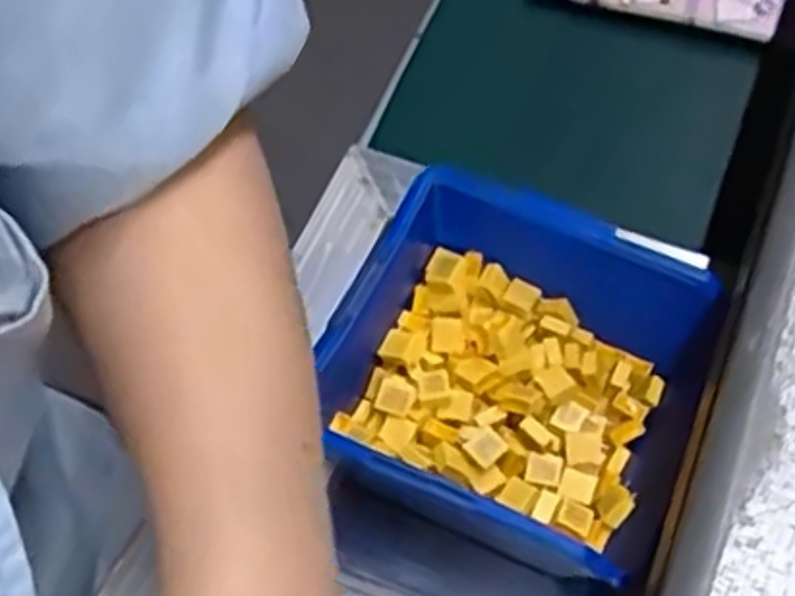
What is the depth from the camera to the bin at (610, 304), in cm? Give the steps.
Opposite edges: (340, 298), (682, 460)
Physical size across the line of sight ~ 13.8 cm
Size in the image = sqrt((682 - 340)**2 + (460 - 298)**2) = 378 px
Focal length ~ 1080 px
Distance = focal length * physical size / size in the image = 1080 * 13.8 / 378 = 39.4 cm
